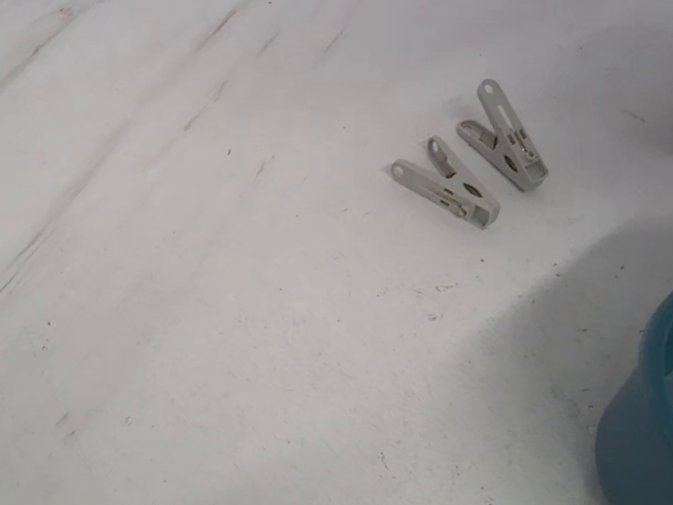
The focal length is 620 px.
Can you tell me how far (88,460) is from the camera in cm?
22.2

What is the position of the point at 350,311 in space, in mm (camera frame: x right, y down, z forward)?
(5, 26, 282)

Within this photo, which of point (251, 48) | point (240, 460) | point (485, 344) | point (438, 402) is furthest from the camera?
point (251, 48)

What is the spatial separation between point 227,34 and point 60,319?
8.20 inches

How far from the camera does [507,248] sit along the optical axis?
1.033 ft

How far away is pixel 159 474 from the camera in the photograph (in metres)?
0.22

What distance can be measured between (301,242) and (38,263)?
125 mm

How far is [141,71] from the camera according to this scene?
0.36m

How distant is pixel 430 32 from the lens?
411 millimetres

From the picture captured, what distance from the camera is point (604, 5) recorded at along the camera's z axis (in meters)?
0.45

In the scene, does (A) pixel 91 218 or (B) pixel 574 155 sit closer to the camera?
(A) pixel 91 218

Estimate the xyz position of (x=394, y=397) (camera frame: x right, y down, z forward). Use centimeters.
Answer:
(2.3, 5.7, 25.9)

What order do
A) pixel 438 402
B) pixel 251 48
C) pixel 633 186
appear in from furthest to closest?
pixel 251 48 > pixel 633 186 > pixel 438 402

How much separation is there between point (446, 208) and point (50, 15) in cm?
27.0

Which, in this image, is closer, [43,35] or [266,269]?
[266,269]

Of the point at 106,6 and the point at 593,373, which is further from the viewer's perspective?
the point at 106,6

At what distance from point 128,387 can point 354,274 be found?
0.374ft

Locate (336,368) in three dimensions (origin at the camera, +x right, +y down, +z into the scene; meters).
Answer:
(-0.001, 0.047, 0.263)

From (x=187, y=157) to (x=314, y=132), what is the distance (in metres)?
0.07

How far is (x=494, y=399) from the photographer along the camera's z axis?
0.871ft

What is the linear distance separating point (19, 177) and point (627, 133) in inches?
12.61

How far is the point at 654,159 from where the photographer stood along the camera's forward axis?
0.36 metres

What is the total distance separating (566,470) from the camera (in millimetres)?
252
